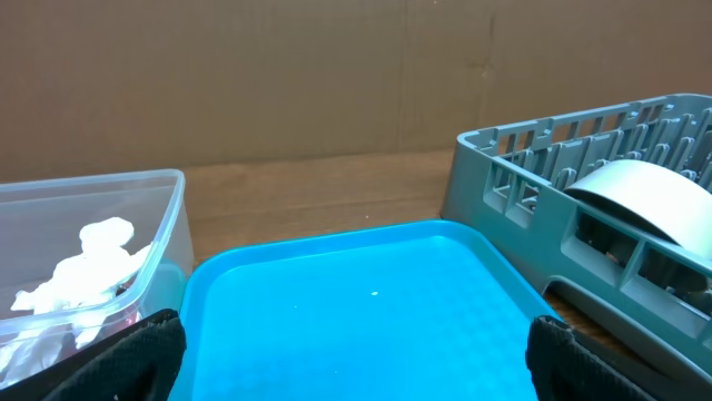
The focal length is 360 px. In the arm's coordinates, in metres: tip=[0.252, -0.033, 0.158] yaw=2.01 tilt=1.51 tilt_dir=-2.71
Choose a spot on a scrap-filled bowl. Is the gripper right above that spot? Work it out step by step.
Scrap-filled bowl: at (82, 285)
Where the gripper would land: below the image
Error right in the image ≈ -0.181 m
Error up in the image ≈ 0.115 m
Image right, in the arm's axes = (cos(yaw), sin(yaw)) = (cos(2.01), sin(2.01)) = (-0.425, 0.905)
Image up, in the arm's axes = (-sin(yaw), cos(yaw)) = (-0.905, -0.425)
Move = error right · image right + error up · image up = -0.181 · (-0.425, 0.905) + 0.115 · (-0.905, -0.425) = (-0.027, -0.213) m
New position = tip + move = (0.252, -0.033) + (-0.027, -0.213) = (0.225, -0.246) m
Distance to move = √((-0.027)² + (-0.213)²) = 0.215 m
Lined up (within 0.02 m)? 0.215 ≥ 0.02, so no
